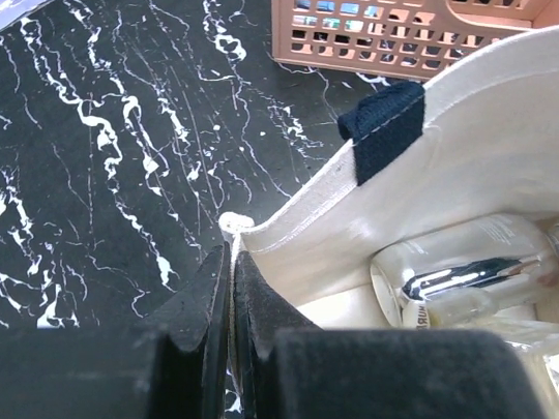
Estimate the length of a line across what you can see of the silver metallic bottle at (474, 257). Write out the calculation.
True size ≈ 7.2 cm
Endpoints: (465, 223), (491, 314)
Apparent size = √((491 - 465)² + (314 - 223)²) = 95 px
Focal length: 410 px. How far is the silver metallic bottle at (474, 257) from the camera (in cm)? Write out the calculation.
Distance = focal length × true size / apparent size = 410 × 7.2 / 95 = 31.1 cm
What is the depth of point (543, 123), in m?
0.231
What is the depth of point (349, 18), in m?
0.353
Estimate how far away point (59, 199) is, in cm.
42.8
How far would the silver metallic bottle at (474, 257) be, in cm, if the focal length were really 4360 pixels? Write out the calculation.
Distance = focal length × true size / apparent size = 4360 × 7.2 / 95 = 330.4 cm
